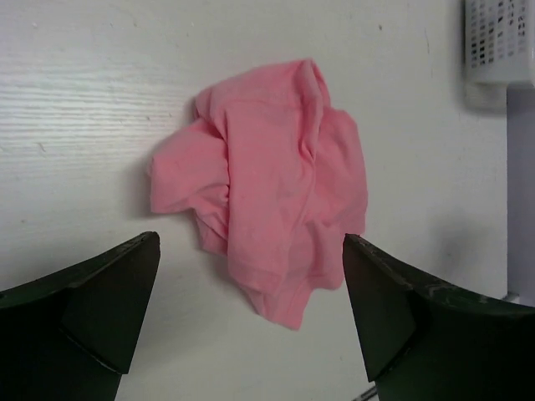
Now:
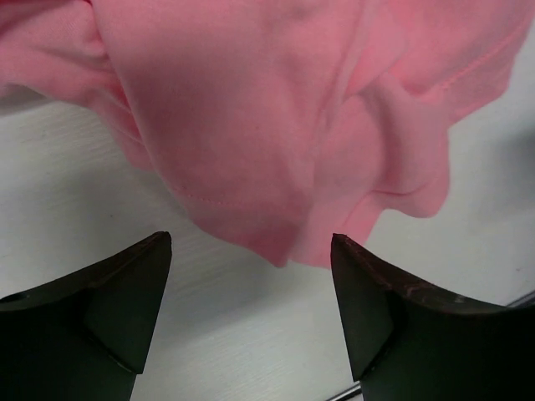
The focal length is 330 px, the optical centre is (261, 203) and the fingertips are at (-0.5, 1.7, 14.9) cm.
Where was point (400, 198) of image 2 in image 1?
[322, 277]
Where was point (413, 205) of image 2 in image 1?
[327, 281]
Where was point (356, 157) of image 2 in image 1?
[302, 253]
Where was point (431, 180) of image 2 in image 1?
[335, 267]
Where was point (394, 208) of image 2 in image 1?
[318, 287]
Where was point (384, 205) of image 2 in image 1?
[313, 286]
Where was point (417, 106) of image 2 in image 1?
[328, 232]
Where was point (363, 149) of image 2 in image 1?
[306, 249]
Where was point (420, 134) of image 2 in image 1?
[329, 243]
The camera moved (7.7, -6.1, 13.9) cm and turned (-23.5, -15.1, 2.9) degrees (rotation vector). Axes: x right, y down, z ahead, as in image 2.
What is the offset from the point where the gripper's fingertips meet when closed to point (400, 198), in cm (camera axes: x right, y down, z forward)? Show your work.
Same point in image 1: (322, 277)
Lens distortion: small
With the camera's turn undone = (322, 277) rotated by (23.5, 15.1, -2.9) degrees = (420, 133)
Disparity in y = 133 - 198 = -65 px
Pixels from centre = 133 - 203 = -70 px
Depth = (focal length * move down - pixels from centre * move ahead) / disparity = (330 * (-6.1) - (-70) * 13.9) / (-65) = (-2013 - (-973)) / (-65) = -1040 / (-65) = 16.0 cm
Right of the camera = (x - centre x) * depth / focal length = (400 - 261) * 16.0 / 330 = 6.7 cm
Down from the camera = (y - centre y) * depth / focal length = (198 - 203) * 16.0 / 330 = -0.2 cm
From the fingertips = (right, down, depth) - fingertips = (6.7, -0.2, 16.0) - (-0.5, 1.7, 14.9) = (7.2, -1.9, 1.1) cm
Between the fingers? no
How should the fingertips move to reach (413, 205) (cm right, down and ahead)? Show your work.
Same point in image 1: (327, 281)
Lens distortion: small
With the camera's turn undone = (327, 281) rotated by (23.5, 15.1, -2.9) degrees = (426, 138)
Disparity in y = 138 - 205 = -67 px
Pixels from centre = 138 - 203 = -65 px
Depth = (focal length * move down - pixels from centre * move ahead) / disparity = (330 * (-6.1) - (-65) * 13.9) / (-67) = (-2013 - (-903.5)) / (-67) = -1109.5 / (-67) = 16.6 cm
Right of the camera = (x - centre x) * depth / focal length = (413 - 261) * 16.6 / 330 = 7.6 cm
Down from the camera = (y - centre y) * depth / focal length = (205 - 203) * 16.6 / 330 = 0.1 cm
From the fingertips = (right, down, depth) - fingertips = (7.6, 0.1, 16.6) - (-0.5, 1.7, 14.9) = (8.1, -1.6, 1.7) cm
Between the fingers? no
